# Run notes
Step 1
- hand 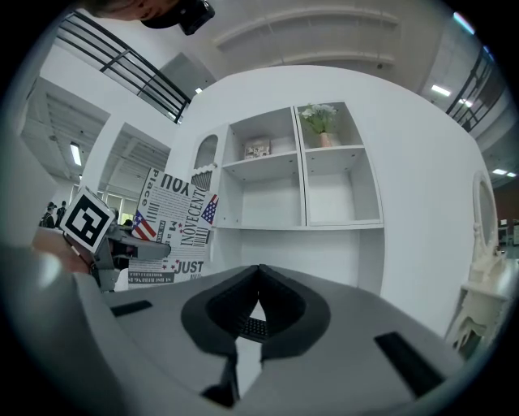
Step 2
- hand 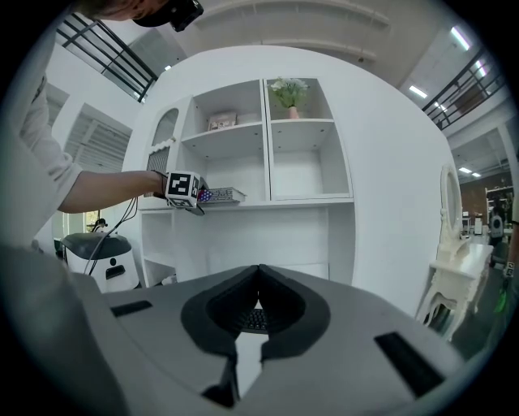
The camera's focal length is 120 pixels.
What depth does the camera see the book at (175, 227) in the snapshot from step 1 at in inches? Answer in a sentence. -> Its depth is about 8.4 inches.
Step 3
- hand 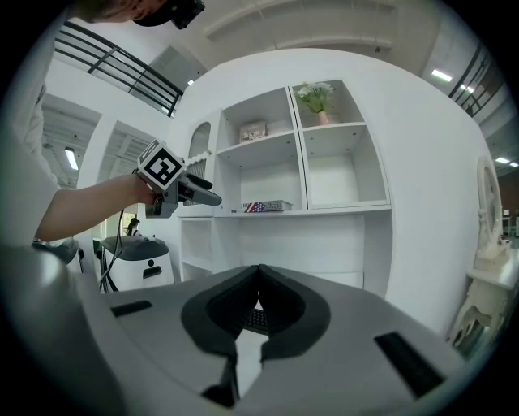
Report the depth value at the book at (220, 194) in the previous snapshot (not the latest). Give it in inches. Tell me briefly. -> Depth: 13.9 inches.
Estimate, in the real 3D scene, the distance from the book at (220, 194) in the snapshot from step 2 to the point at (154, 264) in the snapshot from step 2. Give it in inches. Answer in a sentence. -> My estimate is 24.5 inches.
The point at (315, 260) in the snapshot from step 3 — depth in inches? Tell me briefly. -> Depth: 22.0 inches.
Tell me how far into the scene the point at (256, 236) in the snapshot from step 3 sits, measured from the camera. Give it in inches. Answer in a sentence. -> The point at (256, 236) in the snapshot from step 3 sits about 27.4 inches away.
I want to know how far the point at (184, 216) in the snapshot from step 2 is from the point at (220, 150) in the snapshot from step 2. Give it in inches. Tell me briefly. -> 14.9 inches or so.
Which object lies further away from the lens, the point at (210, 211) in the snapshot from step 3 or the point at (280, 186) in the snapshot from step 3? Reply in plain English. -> The point at (280, 186) in the snapshot from step 3, I'd say.
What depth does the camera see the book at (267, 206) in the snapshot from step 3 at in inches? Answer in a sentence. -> I'd estimate 16.7 inches.
